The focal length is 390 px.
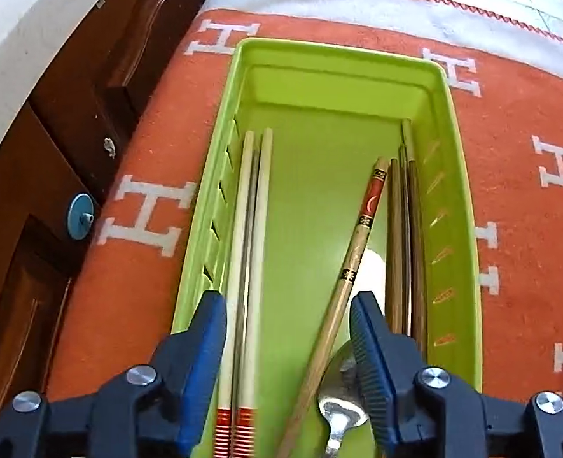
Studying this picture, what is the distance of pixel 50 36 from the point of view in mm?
167

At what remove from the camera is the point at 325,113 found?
9.17 inches

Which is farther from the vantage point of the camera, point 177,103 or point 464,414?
point 177,103

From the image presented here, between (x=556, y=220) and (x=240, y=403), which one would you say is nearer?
(x=240, y=403)

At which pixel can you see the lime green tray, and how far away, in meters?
(459, 219), 0.163 meters

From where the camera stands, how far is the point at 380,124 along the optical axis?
231mm

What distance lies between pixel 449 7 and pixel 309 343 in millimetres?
322

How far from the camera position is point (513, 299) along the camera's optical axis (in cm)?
18.8

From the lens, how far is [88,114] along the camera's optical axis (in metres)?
0.26

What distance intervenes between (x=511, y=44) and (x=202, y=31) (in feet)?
0.90

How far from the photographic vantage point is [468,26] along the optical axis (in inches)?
11.41

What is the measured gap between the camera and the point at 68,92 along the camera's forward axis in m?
0.23

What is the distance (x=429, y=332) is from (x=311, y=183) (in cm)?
10.0

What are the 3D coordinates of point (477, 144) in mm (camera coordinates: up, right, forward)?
(54, 130, 232)

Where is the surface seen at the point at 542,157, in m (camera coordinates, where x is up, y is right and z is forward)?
(0.048, 0.186, 0.231)

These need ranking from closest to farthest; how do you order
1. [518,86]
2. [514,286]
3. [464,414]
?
[464,414]
[514,286]
[518,86]

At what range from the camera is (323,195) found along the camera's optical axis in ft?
0.69

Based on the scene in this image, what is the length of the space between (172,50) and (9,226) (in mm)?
284

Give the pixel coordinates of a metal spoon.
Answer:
(335,404)
